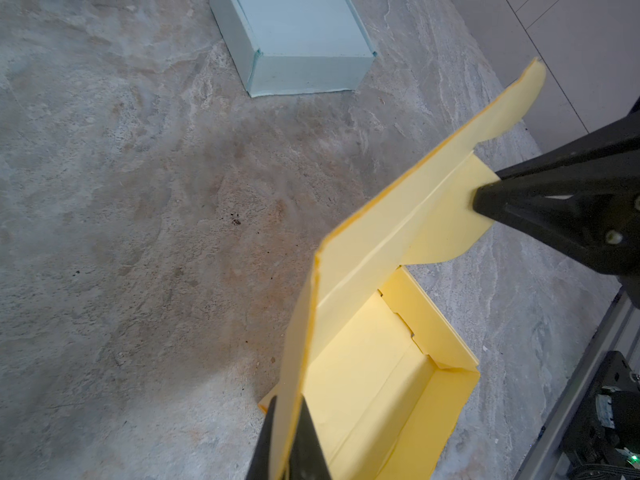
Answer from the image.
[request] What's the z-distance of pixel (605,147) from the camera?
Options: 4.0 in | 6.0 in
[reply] 6.0 in
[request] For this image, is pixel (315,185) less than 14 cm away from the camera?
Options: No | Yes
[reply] No
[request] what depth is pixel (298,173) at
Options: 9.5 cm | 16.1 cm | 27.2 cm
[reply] 27.2 cm
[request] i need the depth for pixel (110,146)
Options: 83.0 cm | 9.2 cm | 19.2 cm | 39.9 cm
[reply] 19.2 cm
